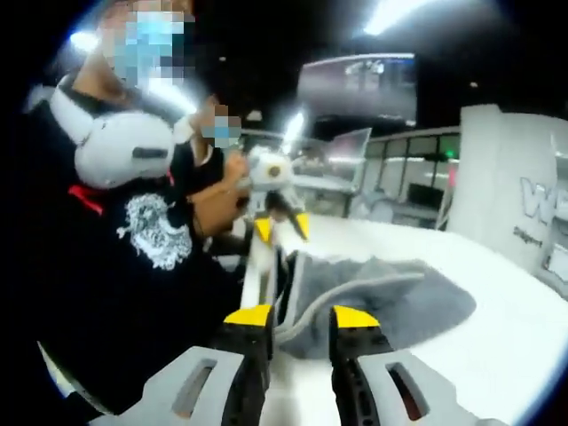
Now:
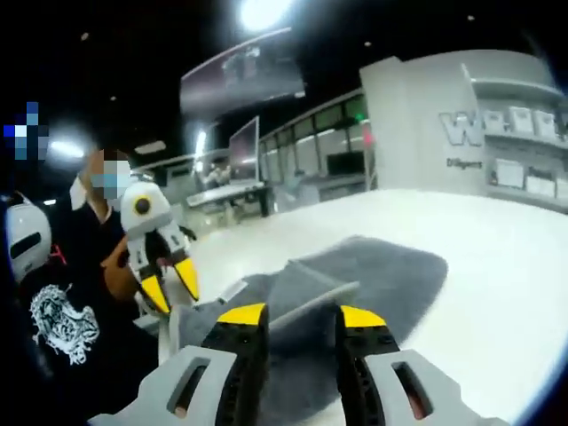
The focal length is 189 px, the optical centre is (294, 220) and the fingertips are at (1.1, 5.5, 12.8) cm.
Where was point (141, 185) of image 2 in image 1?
[276, 157]
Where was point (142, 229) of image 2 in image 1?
[268, 186]
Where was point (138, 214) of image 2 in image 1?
[270, 176]
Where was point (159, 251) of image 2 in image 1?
[276, 204]
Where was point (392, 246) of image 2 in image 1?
[442, 276]
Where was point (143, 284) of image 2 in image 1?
[257, 222]
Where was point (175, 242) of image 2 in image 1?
[293, 202]
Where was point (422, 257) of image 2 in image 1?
[462, 293]
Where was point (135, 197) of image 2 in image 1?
[271, 164]
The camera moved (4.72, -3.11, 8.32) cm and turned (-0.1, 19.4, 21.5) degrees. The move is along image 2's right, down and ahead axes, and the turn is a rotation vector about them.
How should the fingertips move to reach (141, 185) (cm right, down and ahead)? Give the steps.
Same point in image 1: (276, 157)
Lens distortion: too large to triangulate
Depth: about 18.3 cm
Right of the camera: about -20.0 cm
Down from the camera: about -4.6 cm
Offset = (right, down, depth) - fingertips = (-20.0, -4.6, 18.3) - (1.1, 5.5, 12.8) = (-21.1, -10.1, 5.5) cm
Would closing now pinch that exact spot? no
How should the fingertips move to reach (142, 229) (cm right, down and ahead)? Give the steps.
Same point in image 1: (268, 186)
Lens distortion: too large to triangulate
Depth: about 19.5 cm
Right of the camera: about -20.7 cm
Down from the camera: about 1.2 cm
Offset = (right, down, depth) - fingertips = (-20.7, 1.2, 19.5) - (1.1, 5.5, 12.8) = (-21.8, -4.3, 6.7) cm
Would closing now pinch that exact spot? no
